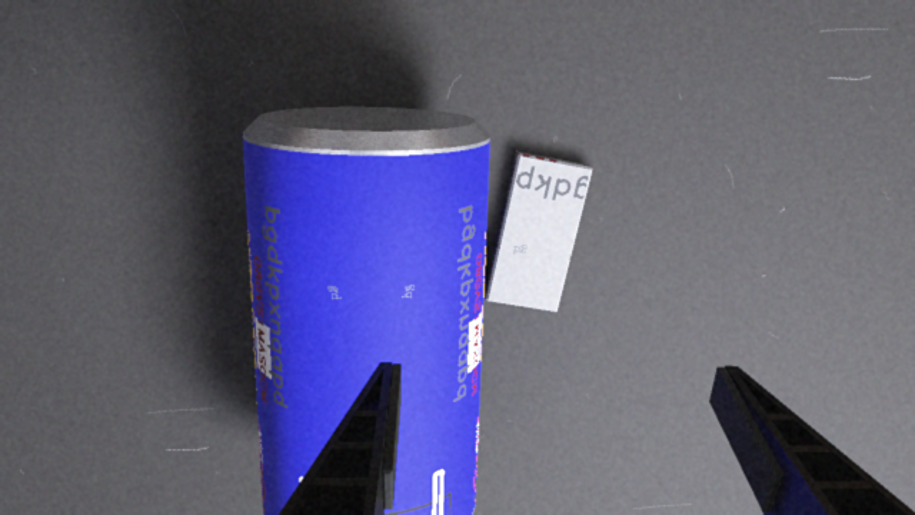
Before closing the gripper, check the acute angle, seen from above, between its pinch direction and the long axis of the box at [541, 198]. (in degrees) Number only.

80

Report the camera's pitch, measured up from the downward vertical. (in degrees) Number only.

18

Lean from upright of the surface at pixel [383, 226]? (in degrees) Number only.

83

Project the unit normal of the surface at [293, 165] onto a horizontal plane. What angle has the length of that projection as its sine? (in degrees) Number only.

30

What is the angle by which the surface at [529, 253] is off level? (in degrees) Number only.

0

